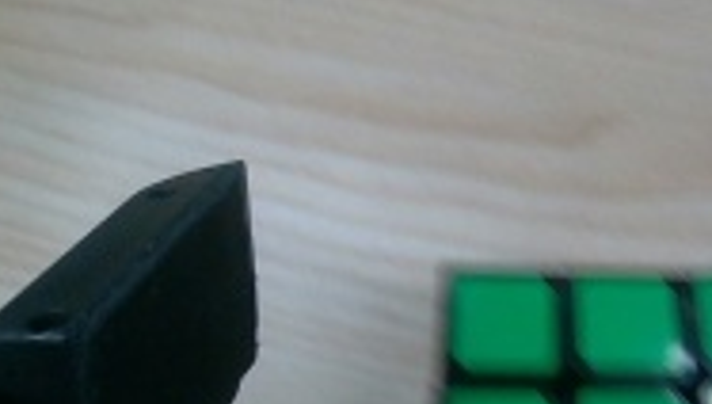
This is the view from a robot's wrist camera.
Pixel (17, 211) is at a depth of 21.4 centimeters.
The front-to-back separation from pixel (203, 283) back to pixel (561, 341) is 3.6 centimeters.
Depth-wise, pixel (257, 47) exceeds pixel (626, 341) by 11.8 centimeters.
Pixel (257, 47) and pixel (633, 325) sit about 14.9 centimeters from each other.
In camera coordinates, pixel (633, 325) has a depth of 11.9 centimeters.
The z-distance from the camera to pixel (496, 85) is 22.1 centimeters.
